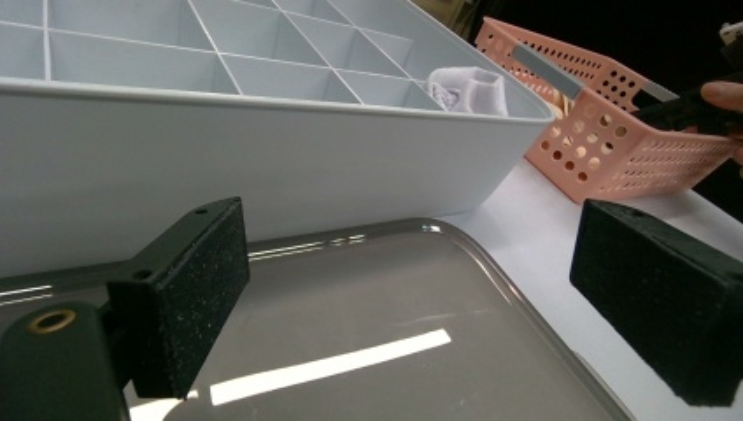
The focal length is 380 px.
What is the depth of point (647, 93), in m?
0.547
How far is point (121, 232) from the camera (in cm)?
12.8
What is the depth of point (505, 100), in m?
0.257
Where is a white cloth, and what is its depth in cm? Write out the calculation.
Pixel: (465, 88)
Endpoints: (426, 86), (503, 92)
Size in the image = sqrt((503 - 426)^2 + (92 - 86)^2) = 77 px
True size ≈ 4.9 cm
Depth = focal length * true size / size in the image = 380 * 4.9 / 77 = 24.2 cm
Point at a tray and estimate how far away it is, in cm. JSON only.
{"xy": [388, 293], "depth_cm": 17.8}
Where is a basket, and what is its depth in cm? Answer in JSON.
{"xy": [607, 156], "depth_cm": 30.8}
